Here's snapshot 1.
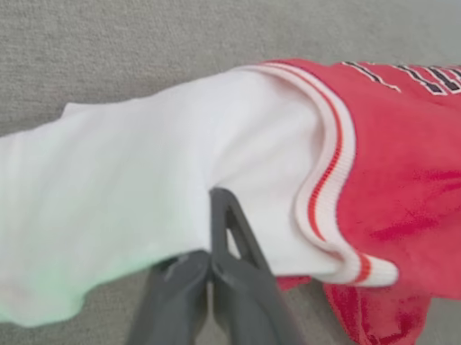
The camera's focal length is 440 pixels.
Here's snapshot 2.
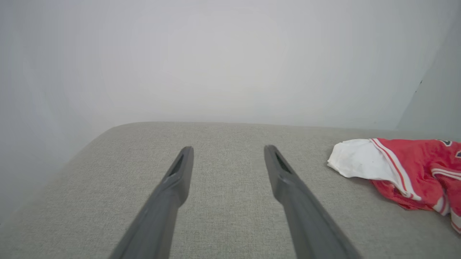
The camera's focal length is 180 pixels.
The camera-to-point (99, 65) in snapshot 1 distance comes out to 22.8 cm.
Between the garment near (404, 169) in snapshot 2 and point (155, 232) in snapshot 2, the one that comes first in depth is point (155, 232) in snapshot 2.
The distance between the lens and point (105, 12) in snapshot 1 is 24.6 cm.
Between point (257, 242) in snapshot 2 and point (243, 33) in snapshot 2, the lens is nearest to point (257, 242) in snapshot 2.
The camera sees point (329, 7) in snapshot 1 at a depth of 37.4 cm.
